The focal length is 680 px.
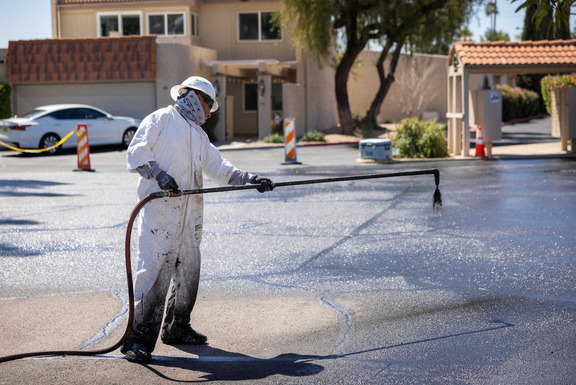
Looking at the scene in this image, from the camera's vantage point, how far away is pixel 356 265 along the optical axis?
7.31m

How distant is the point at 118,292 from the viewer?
6.38 metres

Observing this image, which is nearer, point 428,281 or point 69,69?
point 428,281

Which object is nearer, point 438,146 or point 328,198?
point 328,198

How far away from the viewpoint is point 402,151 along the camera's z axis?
1947cm

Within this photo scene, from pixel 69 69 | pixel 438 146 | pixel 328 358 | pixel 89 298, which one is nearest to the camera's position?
pixel 328 358

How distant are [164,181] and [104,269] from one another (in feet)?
9.69

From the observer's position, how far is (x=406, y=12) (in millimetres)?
26265

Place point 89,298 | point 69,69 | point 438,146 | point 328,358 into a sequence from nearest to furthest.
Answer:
point 328,358
point 89,298
point 438,146
point 69,69

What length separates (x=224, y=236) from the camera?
348 inches

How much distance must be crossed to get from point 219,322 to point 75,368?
1328 mm

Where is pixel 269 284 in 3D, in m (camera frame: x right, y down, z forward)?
(-0.18, 0.90, 6.62)

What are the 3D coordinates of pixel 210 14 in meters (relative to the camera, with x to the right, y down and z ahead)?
(-3.50, -8.02, 30.68)

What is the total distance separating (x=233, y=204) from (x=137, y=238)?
2806 mm

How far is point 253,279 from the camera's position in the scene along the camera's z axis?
22.4ft

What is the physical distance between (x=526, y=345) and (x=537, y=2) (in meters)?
3.39

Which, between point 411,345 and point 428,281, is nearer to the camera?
point 411,345

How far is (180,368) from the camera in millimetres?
4577

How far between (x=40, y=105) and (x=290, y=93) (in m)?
10.1

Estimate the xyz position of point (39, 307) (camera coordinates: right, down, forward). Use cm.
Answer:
(-218, 101, 596)

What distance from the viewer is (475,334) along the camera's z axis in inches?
201

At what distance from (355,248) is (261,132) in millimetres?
20196

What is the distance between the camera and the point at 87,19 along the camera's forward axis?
3153 centimetres
